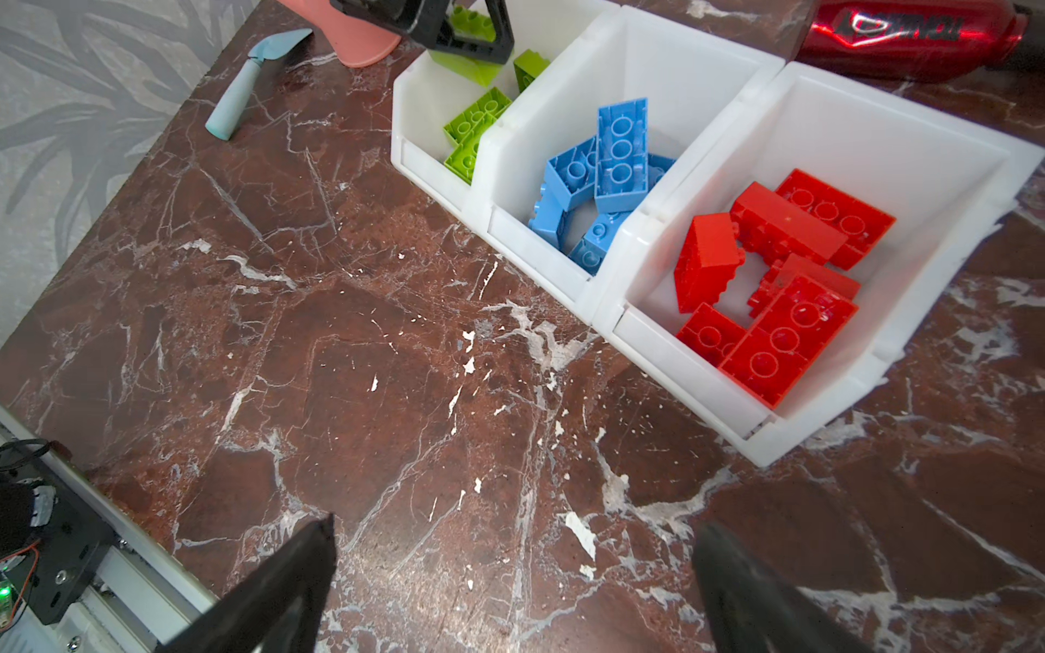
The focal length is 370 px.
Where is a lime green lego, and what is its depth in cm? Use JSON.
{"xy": [487, 105], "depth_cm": 34.8}
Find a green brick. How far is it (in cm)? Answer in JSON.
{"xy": [459, 161], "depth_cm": 32.1}
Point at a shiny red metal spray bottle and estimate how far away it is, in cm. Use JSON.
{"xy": [920, 39], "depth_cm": 24.8}
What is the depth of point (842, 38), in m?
0.264
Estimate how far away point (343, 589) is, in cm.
25.6
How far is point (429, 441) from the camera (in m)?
0.276
